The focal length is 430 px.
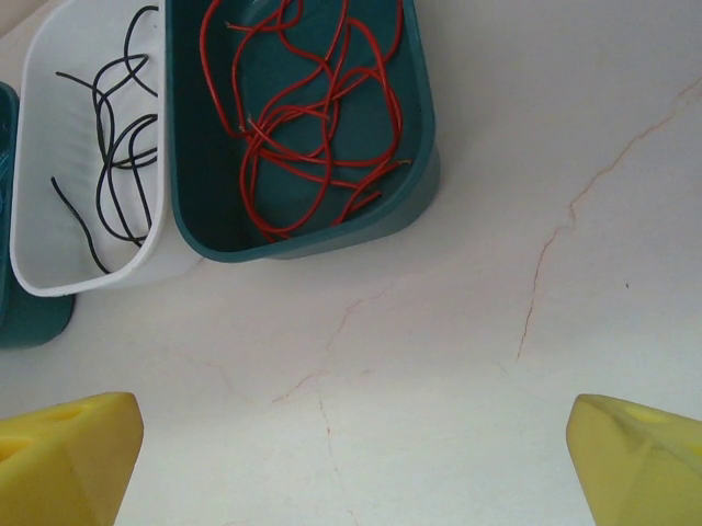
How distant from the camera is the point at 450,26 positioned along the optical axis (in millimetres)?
273

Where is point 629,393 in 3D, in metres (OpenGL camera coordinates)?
(0.135, -0.063, -0.205)

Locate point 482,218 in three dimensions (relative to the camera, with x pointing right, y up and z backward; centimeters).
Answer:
(7.6, 2.5, -24.7)

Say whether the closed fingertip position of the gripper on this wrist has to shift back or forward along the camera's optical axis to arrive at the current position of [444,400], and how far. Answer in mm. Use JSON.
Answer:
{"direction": "forward", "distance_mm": 147}

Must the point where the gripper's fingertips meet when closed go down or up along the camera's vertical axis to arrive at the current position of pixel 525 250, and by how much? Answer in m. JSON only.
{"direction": "up", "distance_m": 0.041}

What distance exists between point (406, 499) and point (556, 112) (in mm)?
233

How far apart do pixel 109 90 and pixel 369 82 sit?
26.6 centimetres

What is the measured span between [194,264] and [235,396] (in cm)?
10.2

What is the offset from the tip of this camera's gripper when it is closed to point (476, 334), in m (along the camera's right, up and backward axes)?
(0.070, -0.006, -0.145)

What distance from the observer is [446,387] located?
0.241 meters

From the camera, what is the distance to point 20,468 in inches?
2.50

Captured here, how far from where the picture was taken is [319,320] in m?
0.281

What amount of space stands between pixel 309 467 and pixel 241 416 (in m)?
0.060

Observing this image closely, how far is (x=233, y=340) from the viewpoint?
12.13 inches

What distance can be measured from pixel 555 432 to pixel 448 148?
16.8 centimetres

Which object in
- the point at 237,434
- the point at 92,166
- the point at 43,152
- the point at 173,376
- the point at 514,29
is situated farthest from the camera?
the point at 92,166

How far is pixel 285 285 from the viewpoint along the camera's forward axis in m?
0.296

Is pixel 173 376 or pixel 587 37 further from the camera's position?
pixel 173 376

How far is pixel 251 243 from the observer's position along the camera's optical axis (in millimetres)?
301

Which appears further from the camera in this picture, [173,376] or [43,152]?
[43,152]

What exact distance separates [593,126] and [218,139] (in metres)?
0.237

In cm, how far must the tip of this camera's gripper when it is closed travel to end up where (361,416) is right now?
17.6

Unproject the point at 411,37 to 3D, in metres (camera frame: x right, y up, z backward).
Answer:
(0.031, 0.110, -0.208)

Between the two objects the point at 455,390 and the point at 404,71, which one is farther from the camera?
the point at 404,71

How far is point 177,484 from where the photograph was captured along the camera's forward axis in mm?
310

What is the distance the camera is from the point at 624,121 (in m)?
0.224

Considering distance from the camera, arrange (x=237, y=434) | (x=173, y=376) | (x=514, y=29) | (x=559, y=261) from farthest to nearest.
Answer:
1. (x=173, y=376)
2. (x=237, y=434)
3. (x=514, y=29)
4. (x=559, y=261)
